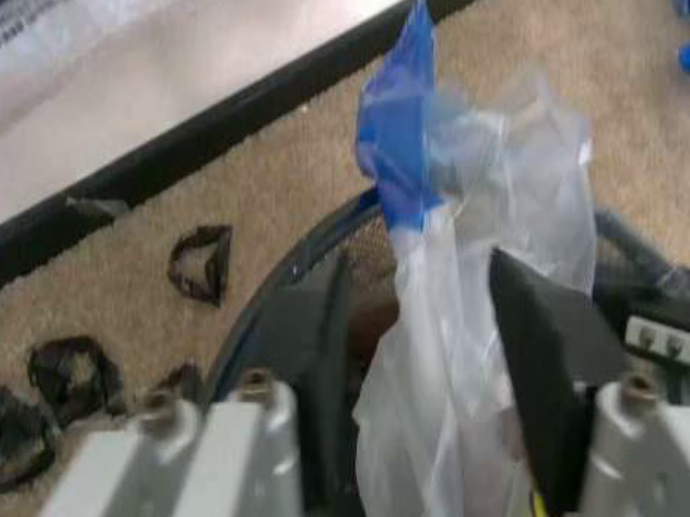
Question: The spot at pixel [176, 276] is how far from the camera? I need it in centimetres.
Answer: 45.1 centimetres.

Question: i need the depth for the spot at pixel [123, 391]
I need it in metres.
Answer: 0.415 metres.

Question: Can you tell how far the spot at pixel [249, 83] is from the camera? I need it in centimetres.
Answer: 47.4 centimetres.

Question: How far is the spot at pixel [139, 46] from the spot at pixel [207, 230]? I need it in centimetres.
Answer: 14.5 centimetres.

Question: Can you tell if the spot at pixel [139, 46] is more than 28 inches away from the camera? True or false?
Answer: False.

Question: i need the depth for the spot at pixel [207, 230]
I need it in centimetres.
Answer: 47.6 centimetres.

